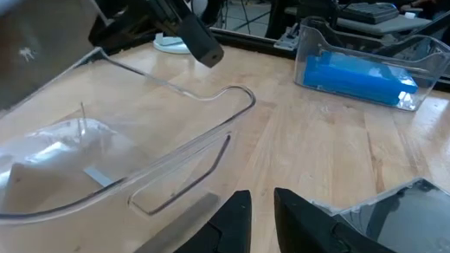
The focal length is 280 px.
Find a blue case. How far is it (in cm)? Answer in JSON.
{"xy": [346, 74], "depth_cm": 52.2}
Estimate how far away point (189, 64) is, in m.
0.589
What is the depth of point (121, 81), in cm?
47.2
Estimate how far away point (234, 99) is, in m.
0.472
